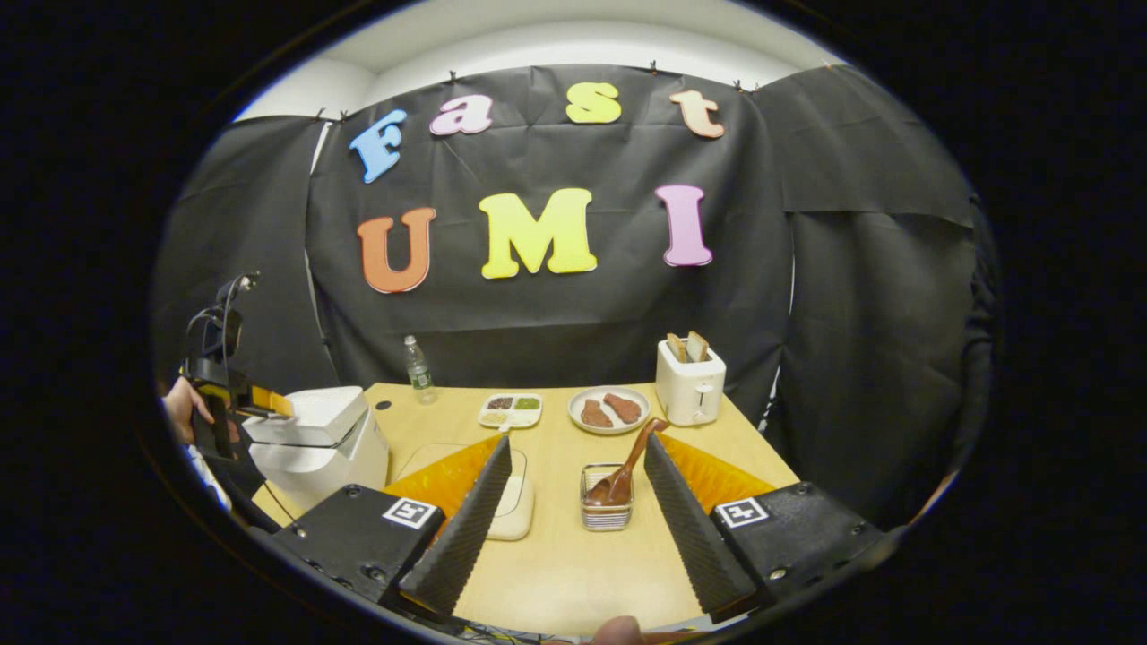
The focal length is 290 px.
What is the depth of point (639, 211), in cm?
83.7
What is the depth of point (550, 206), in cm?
83.1
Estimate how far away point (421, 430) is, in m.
0.60
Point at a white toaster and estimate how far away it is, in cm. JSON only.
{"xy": [691, 382], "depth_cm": 56.1}
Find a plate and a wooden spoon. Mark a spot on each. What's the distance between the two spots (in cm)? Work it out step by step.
Plate: at (595, 392), depth ≈ 76.1 cm
Wooden spoon: at (607, 494), depth ≈ 33.6 cm
Gap across the image ≈ 6.4 cm
Depth gap = 76.1 − 33.6 = 42.5 cm
Straight-line distance = √(gap across the image² + depth gap²) = √(6.4² + 42.5²) = 43.0 cm
